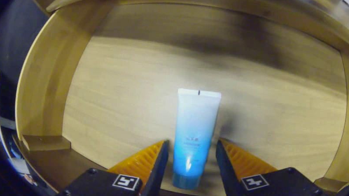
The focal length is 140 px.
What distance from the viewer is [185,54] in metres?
0.171

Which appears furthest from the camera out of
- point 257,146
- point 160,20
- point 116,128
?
point 160,20

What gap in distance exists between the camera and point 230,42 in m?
0.164

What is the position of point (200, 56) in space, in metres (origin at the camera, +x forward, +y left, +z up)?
(0.168, -0.031, 0.060)

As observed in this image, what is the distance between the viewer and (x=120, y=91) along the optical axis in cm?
17.4

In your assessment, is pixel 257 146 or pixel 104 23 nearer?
pixel 257 146

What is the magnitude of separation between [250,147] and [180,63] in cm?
14.8

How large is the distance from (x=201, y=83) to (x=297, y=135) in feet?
0.513

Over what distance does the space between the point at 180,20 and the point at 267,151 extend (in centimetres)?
24.5

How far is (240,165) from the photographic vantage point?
0.092 metres

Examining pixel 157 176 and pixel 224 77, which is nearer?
pixel 157 176

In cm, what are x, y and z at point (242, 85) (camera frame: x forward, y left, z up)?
(15.3, -8.0, 1.7)

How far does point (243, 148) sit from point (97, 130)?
0.190 m

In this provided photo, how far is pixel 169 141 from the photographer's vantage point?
15.7 cm

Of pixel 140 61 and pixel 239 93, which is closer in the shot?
pixel 239 93

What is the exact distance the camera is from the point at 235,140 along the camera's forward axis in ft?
0.475

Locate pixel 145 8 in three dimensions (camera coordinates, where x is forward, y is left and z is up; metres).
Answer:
(0.199, 0.061, 0.180)

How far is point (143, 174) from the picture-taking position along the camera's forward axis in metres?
0.090

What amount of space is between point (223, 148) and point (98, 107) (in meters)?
0.166

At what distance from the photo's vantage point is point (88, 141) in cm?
16.8

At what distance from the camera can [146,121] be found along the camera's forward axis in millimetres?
163

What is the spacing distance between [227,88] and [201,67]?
4.2 cm

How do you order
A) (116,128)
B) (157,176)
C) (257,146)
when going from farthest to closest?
(116,128) > (257,146) > (157,176)
